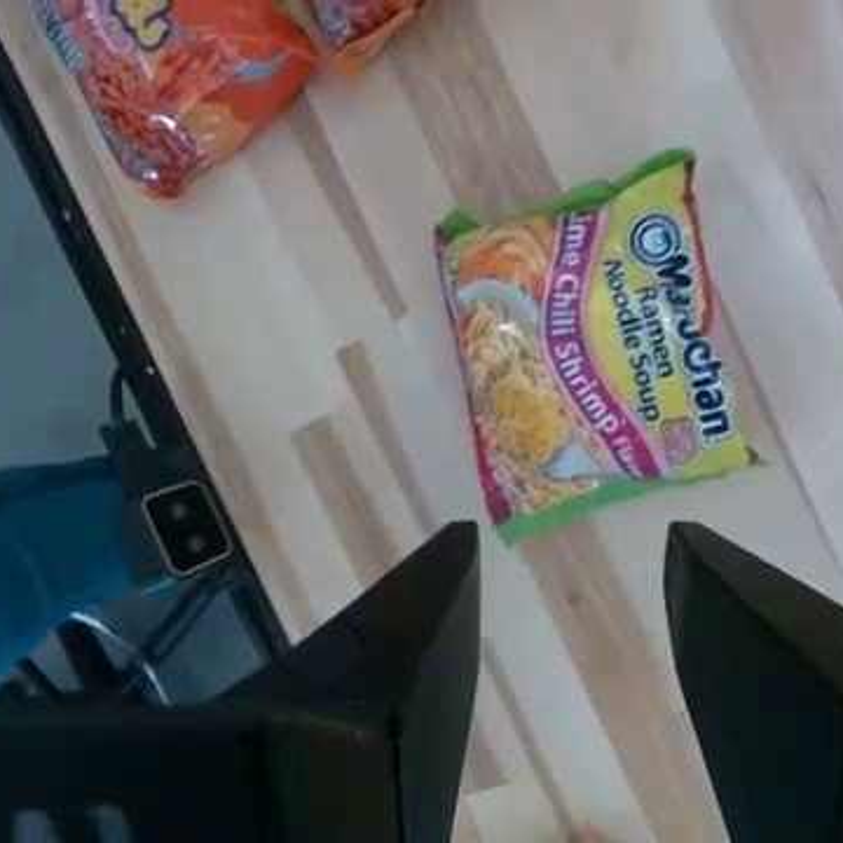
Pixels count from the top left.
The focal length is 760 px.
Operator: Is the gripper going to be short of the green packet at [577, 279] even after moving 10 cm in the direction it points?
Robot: Yep.
